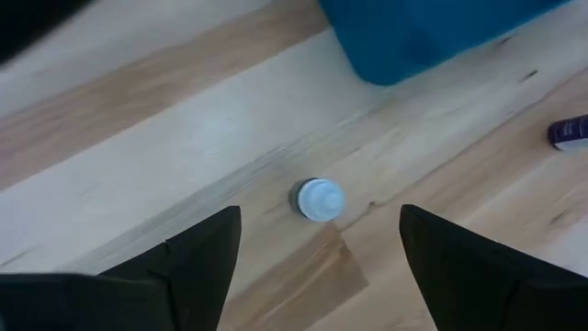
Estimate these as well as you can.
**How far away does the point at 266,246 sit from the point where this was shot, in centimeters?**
15.3 centimeters

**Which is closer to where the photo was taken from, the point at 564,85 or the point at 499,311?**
the point at 499,311

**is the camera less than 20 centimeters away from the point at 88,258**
yes

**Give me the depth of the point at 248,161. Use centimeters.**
15.4 centimeters

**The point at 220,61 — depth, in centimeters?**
15.6 centimeters

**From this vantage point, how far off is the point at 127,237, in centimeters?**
14.1 centimeters

